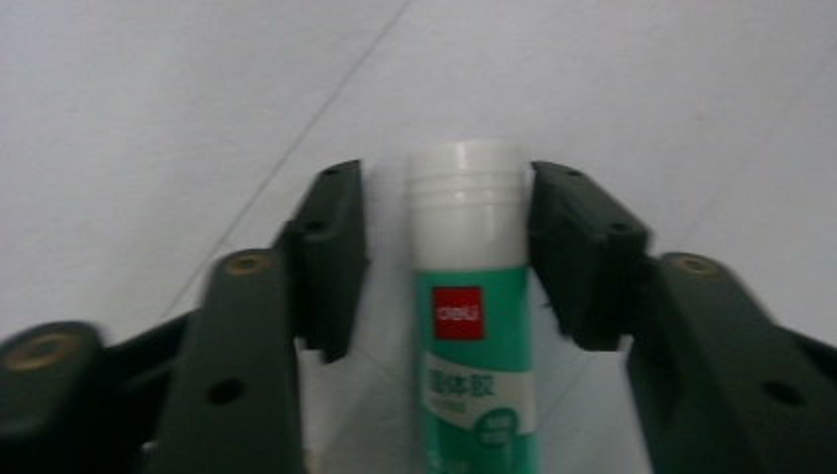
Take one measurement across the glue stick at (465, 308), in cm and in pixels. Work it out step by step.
Real span ≈ 2.1 cm
Edges: (418, 310), (526, 306)
Apparent span = √((526 - 418)² + (310 - 306)²) = 108 px
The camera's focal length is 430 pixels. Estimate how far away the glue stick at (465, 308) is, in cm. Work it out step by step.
Depth = focal length × real span / apparent span = 430 × 2.1 / 108 = 8.4 cm
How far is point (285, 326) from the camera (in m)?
0.06
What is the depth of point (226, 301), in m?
0.06
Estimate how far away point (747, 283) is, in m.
0.11
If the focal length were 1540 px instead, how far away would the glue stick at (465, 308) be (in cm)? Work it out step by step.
Depth = focal length × real span / apparent span = 1540 × 2.1 / 108 = 29.9 cm
